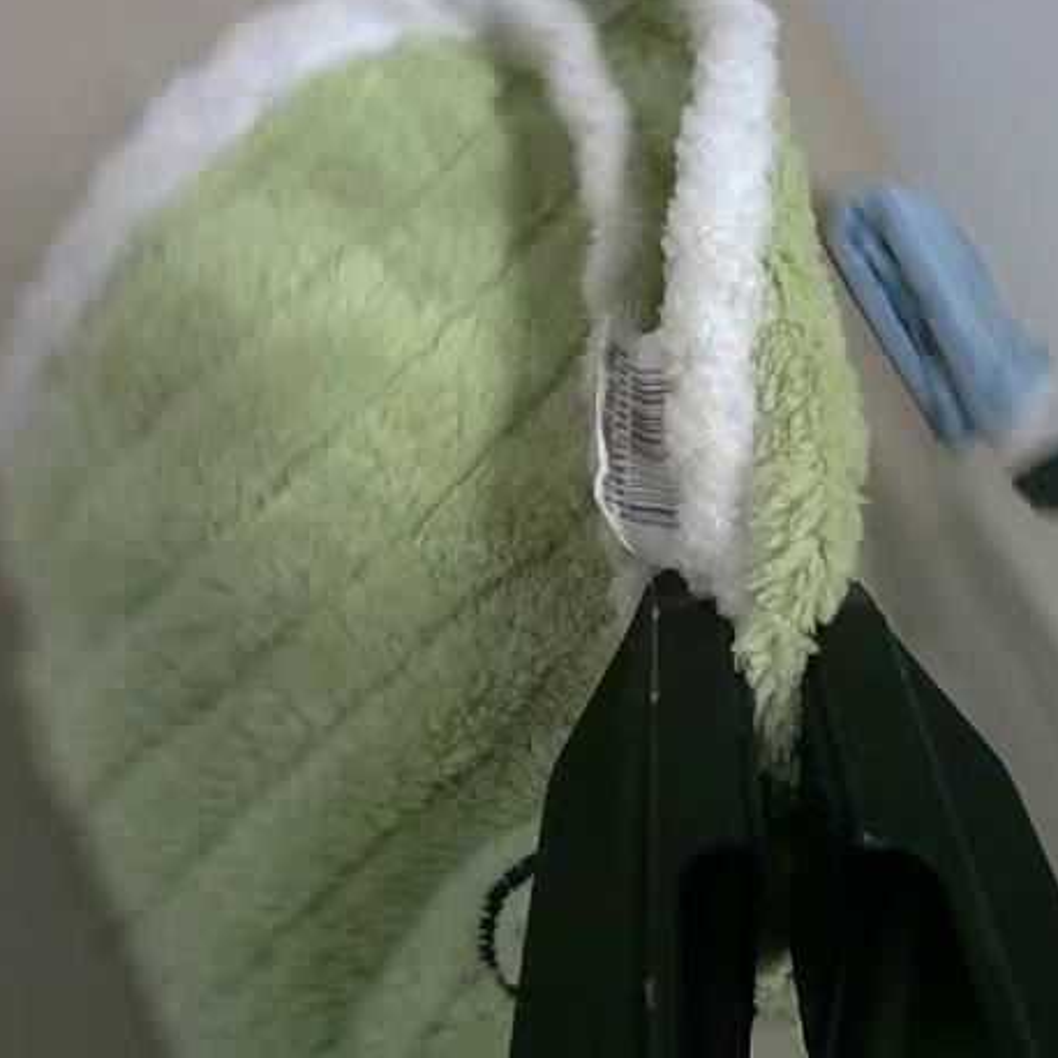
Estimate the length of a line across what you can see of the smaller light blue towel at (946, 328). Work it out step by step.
True span ~ 15.2 cm
Edge pixels: (857, 193), (1012, 426)
Span in pixels = sqrt((1012 - 857)**2 + (426 - 193)**2) = 280 px
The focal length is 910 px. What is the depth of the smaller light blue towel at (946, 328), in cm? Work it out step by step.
Distance = focal length * true span / span in pixels = 910 * 15.2 / 280 = 49.4 cm
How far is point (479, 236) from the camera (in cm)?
12.0
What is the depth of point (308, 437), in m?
0.106
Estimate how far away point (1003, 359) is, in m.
0.492
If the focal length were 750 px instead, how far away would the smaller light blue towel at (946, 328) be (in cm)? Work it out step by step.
Distance = focal length * true span / span in pixels = 750 * 15.2 / 280 = 40.7 cm
